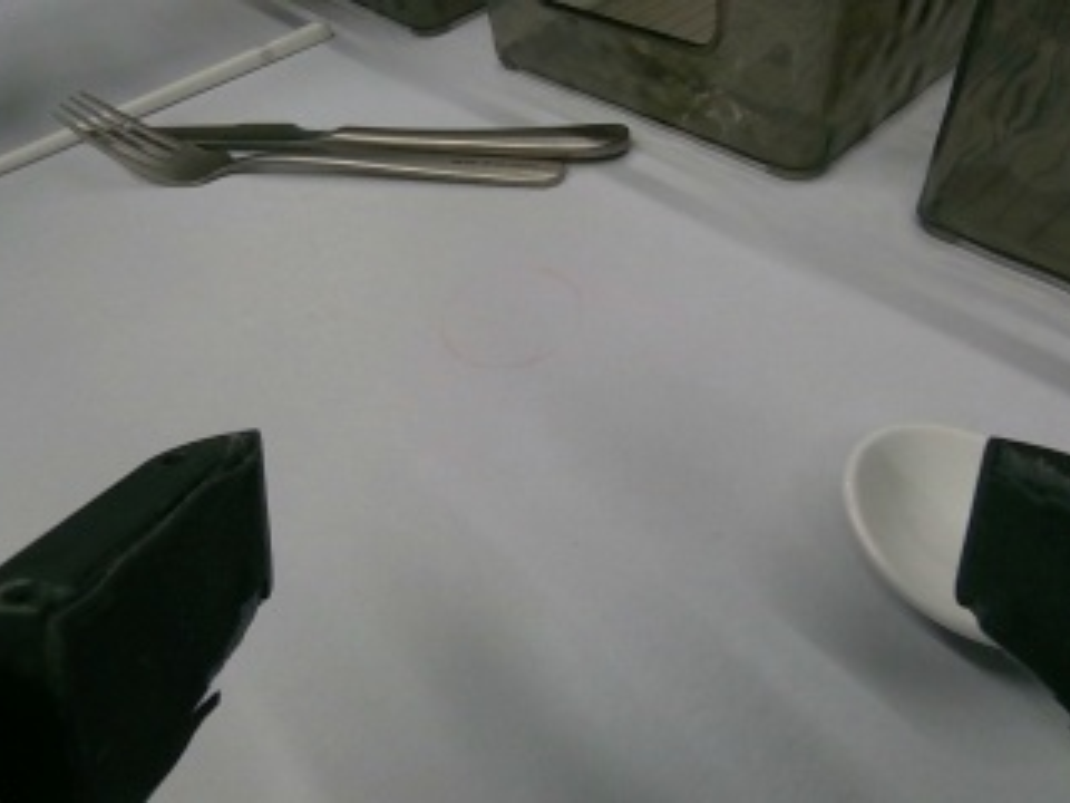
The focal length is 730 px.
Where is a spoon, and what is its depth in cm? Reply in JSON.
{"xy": [914, 516], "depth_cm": 13.6}
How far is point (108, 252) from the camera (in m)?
0.248
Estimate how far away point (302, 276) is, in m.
0.224
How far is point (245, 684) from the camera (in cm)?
14.2
